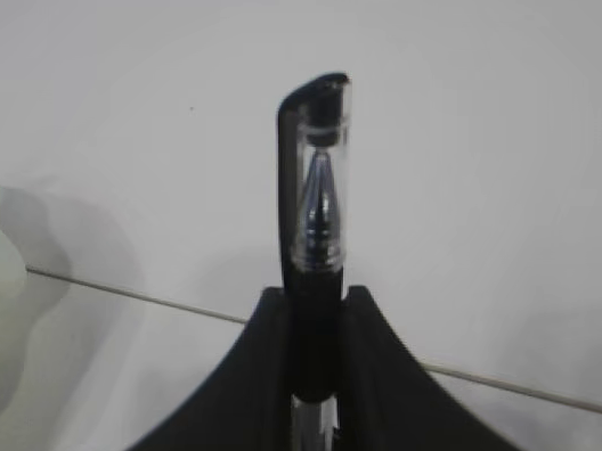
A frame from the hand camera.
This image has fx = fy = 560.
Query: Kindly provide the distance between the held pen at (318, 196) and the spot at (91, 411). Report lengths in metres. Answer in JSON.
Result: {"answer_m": 0.222}
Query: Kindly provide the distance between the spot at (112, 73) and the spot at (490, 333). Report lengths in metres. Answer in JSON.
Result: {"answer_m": 0.367}
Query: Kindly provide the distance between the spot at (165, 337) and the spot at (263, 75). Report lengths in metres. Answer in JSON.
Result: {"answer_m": 0.238}
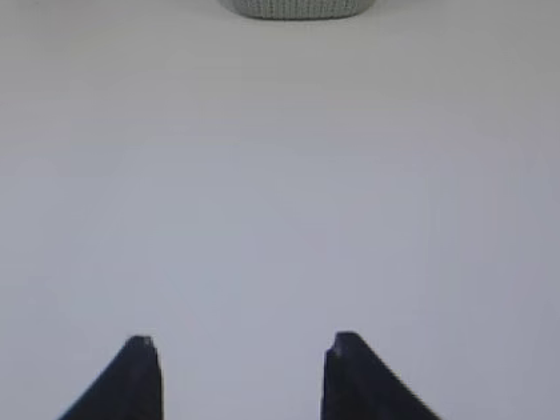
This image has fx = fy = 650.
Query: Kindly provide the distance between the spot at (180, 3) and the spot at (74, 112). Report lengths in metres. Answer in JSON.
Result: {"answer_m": 0.151}
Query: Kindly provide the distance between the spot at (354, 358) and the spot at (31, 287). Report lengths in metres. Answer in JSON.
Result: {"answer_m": 0.324}
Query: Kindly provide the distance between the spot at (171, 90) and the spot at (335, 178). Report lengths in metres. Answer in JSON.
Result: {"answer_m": 0.150}
